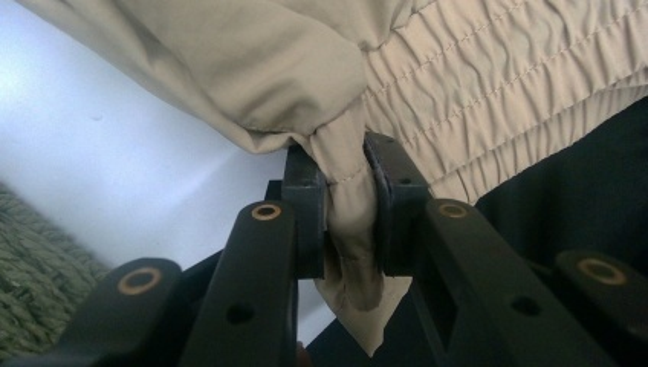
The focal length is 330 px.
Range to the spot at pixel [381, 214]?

Approximately 8.8 centimeters

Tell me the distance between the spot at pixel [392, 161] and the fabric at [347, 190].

Approximately 1.6 centimeters

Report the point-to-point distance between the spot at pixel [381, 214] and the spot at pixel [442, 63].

Approximately 7.3 centimeters

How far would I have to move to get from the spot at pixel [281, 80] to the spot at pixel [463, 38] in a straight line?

Approximately 8.2 centimeters

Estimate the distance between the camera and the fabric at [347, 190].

Approximately 8.8 centimeters

